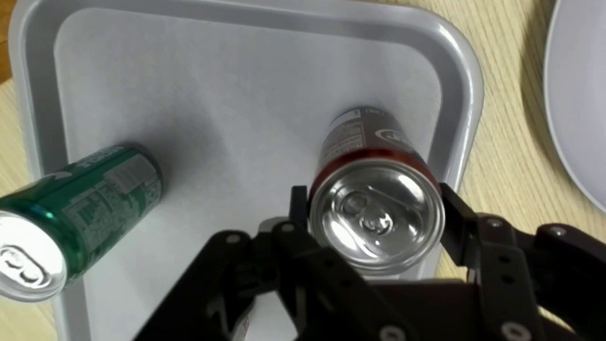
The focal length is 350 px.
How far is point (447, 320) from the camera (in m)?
0.081
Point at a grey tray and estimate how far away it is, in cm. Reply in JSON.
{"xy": [213, 85], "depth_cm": 22.7}
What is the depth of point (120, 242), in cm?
27.5
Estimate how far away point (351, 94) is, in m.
0.218
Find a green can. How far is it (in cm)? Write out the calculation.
Position in the image: (113, 190)
Edge pixels: (51, 173), (95, 264)
Apparent span = sqrt((95 - 51)^2 + (264 - 173)^2) = 101 px
Real span ≈ 5.1 cm
Depth = focal length * real span / apparent span = 350 * 5.1 / 101 = 17.7 cm
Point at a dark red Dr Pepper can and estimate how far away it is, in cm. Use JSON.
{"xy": [364, 137], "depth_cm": 15.6}
